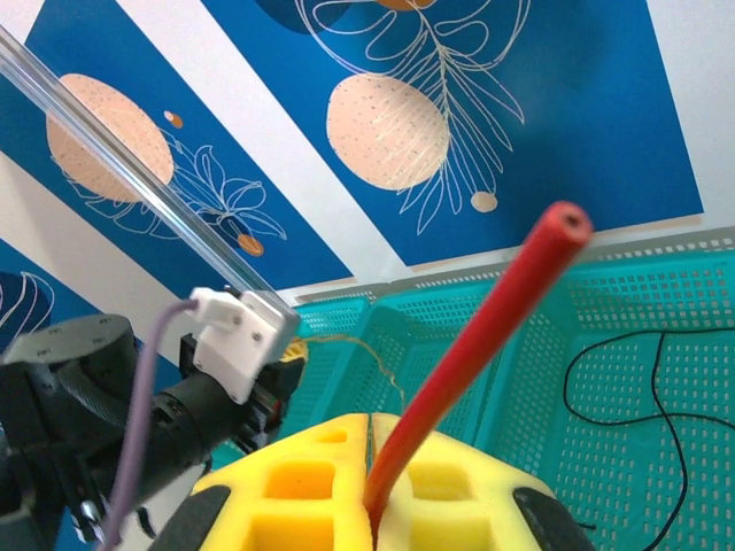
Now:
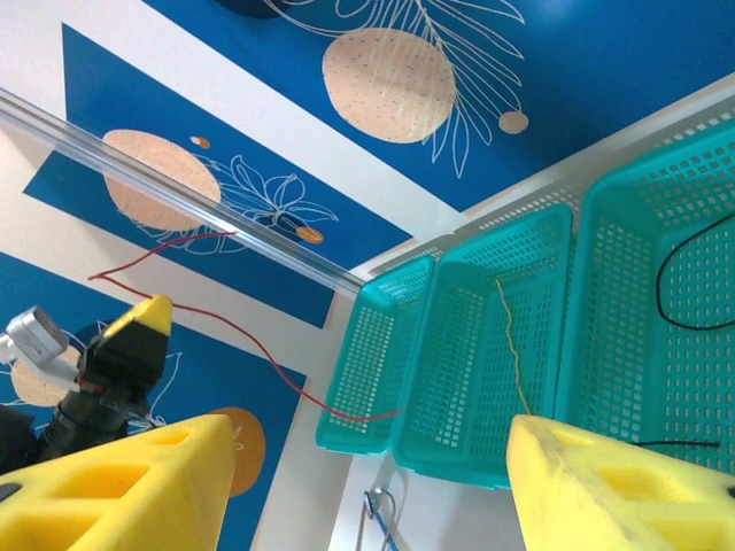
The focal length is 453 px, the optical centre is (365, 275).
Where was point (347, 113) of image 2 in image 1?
[337, 143]
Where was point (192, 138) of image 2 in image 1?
[166, 112]
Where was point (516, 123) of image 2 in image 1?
[486, 203]
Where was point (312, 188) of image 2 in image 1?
[272, 201]
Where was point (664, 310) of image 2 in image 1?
[568, 400]
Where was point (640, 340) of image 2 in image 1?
[544, 422]
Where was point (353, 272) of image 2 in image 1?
[279, 294]
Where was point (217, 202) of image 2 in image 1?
[164, 184]
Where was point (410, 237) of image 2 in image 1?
[350, 275]
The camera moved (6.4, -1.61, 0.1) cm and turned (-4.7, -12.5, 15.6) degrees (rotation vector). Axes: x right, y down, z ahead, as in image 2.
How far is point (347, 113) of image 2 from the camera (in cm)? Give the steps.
Same point in image 1: (337, 143)
Lens distortion: small
Corrected for the turn = (337, 143) rotated by (4.7, 12.5, -15.6) degrees = (395, 101)
Parallax in x = 395 - 347 = 48 px
Pixels from centre = 395 - 365 = 30 px
Depth = (focal length * move right - pixels from centre * move ahead) / parallax = (453 * 6.4 - 30 * 0.1) / 48 = (2899.2 - 3) / 48 = 2896.2 / 48 = 60.3 cm
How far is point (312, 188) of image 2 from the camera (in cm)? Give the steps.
Same point in image 1: (272, 201)
Lens distortion: small
Corrected for the turn = (272, 201) rotated by (4.7, 12.5, -15.6) degrees = (349, 179)
Parallax in x = 349 - 312 = 37 px
Pixels from centre = 349 - 365 = -16 px
Depth = (focal length * move right - pixels from centre * move ahead) / parallax = (453 * 6.4 - (-16) * 0.1) / 37 = (2899.2 - (-1.6)) / 37 = 2900.8 / 37 = 78.4 cm
